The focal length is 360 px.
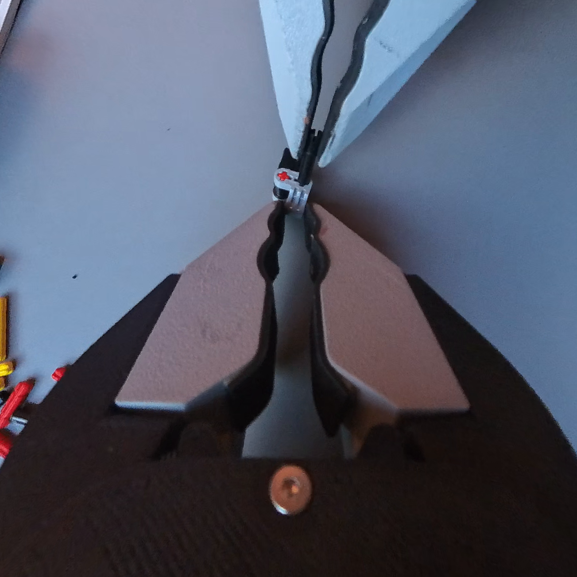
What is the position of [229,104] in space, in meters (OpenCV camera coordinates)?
(-0.028, -0.086, 0.155)

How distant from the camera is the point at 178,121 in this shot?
15.3cm

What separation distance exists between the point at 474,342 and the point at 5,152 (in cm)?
18.8

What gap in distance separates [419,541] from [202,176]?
0.141m

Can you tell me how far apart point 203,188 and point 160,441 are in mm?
112

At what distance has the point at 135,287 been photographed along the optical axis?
14.6 centimetres

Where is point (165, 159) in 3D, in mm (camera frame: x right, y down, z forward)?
(-54, -58, 151)

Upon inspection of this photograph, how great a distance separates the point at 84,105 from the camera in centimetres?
15.1

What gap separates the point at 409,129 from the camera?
0.522 ft

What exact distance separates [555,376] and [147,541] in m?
0.163

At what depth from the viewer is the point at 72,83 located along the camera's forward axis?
0.498 ft

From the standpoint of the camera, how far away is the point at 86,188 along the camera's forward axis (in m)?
0.148

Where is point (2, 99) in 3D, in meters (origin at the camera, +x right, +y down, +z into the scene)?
(-0.126, -0.084, 0.149)

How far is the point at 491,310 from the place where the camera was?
15.3 cm

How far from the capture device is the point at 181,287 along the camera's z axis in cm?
9.2

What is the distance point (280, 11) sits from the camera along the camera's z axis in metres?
0.089
